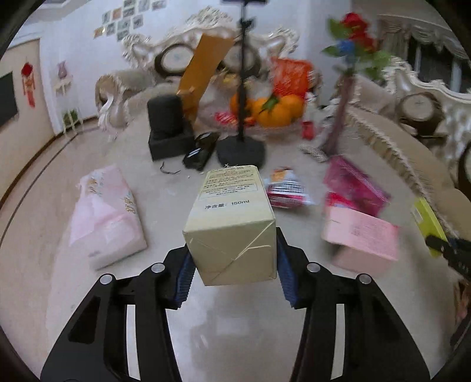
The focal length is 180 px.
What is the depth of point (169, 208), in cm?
25.5
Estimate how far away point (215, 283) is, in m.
0.104
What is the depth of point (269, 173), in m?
0.325
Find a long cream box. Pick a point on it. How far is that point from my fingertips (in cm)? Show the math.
Where the fingertips would meet: pixel (235, 237), depth ≈ 13.1 cm
Long cream box: pixel (229, 232), depth ≈ 9.0 cm
Ahead = object depth − fingertip depth = 9.0 − 13.1 = -4.1 cm
Right of the fingertips ≈ -0.3 cm
Down from the fingertips ≈ -1.3 cm
Distance = √(ahead² + right² + down²) = √((-4.1)² + (-0.3)² + (-1.3)²) = 4.3 cm
